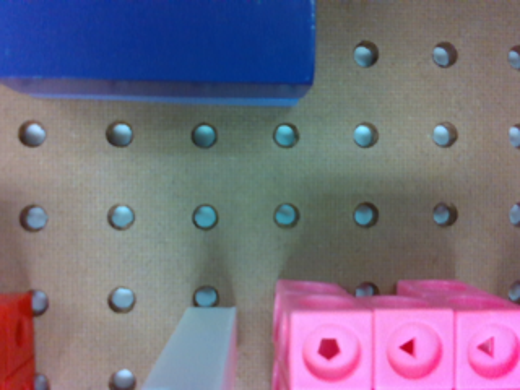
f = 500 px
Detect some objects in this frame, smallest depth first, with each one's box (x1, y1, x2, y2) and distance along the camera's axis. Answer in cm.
pink plastic cube: [398, 281, 520, 390], 12.1 cm
pink plastic cube: [359, 296, 453, 390], 12.2 cm
pink plastic cube: [275, 291, 372, 390], 12.3 cm
blue block: [0, 0, 315, 106], 12.5 cm
red plastic cube: [0, 292, 34, 382], 13.9 cm

